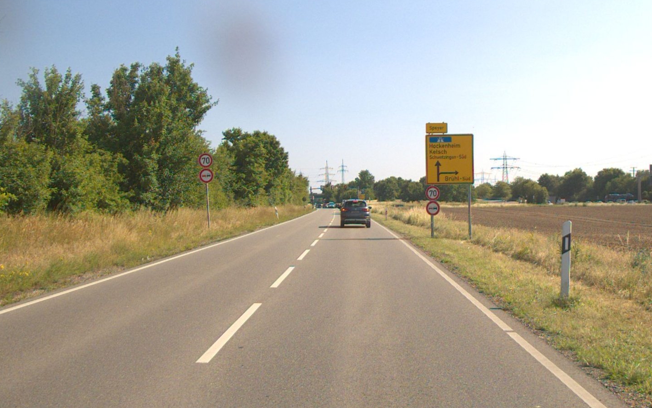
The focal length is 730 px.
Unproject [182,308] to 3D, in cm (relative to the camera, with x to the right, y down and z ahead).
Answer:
(-201, 140, 1044)

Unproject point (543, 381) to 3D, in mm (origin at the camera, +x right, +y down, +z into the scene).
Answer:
(1897, 1480, 6327)

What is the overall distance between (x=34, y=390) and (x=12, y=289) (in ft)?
22.9

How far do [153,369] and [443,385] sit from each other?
103 inches

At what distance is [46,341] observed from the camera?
27.0 feet

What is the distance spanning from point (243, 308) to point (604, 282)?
273 inches

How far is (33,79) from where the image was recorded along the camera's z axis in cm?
2499

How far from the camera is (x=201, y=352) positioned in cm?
757

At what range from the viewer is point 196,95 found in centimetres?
3710

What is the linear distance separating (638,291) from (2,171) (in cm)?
1655

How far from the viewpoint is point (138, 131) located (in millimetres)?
32040

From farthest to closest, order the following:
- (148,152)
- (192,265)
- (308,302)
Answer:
(148,152), (192,265), (308,302)

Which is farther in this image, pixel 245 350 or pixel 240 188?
pixel 240 188

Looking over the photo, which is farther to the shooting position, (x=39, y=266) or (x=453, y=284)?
(x=39, y=266)

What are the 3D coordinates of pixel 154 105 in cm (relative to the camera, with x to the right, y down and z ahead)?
(-754, -411, 3291)

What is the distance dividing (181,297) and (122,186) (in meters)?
23.3

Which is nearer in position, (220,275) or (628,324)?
(628,324)

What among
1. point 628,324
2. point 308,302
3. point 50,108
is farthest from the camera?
point 50,108

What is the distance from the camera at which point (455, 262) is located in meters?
18.0

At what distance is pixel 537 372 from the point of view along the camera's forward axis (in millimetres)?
6428

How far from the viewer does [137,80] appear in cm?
3711

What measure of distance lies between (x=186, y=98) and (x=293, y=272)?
70.6 ft

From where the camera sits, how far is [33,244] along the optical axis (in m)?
16.2
